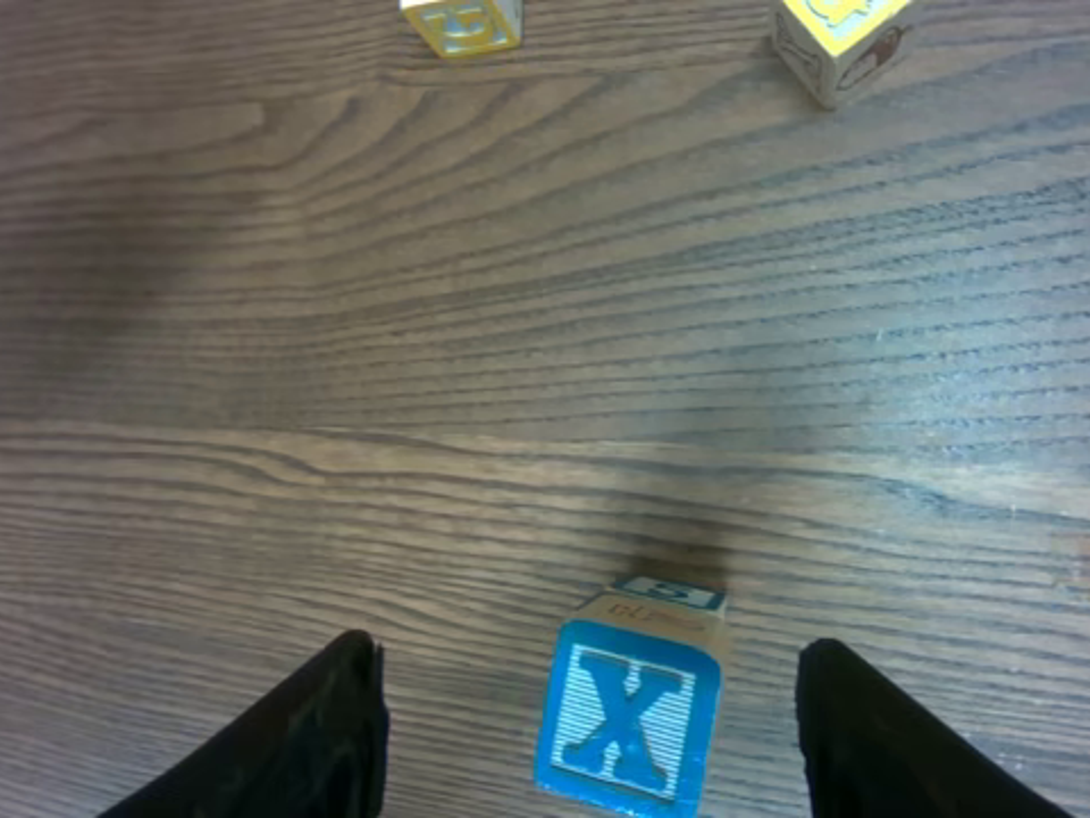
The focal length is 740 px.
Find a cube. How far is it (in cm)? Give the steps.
Position in the image: (643, 644)
Edges: (551, 678), (716, 710)
Size in pixels = √((716 − 551)² + (710 − 678)²) = 168 px
Physical size ≈ 2.9 cm
Depth = focal length × physical size ÷ size in pixels = 740 × 2.9 ÷ 168 = 12.8 cm
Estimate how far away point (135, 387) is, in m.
0.27
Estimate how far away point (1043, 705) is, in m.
0.19
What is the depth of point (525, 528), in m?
0.23
